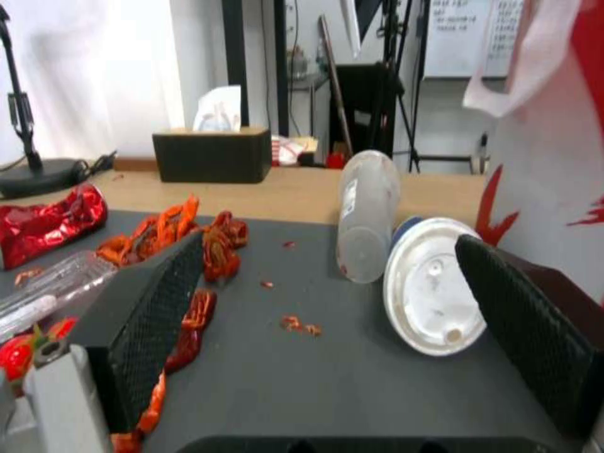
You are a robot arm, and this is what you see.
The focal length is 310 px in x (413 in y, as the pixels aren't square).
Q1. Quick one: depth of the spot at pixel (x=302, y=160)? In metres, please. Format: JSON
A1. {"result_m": 1.192}

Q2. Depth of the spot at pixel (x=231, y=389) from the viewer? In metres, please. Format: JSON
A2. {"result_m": 0.247}

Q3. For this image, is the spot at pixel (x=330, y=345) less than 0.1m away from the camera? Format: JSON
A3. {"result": false}

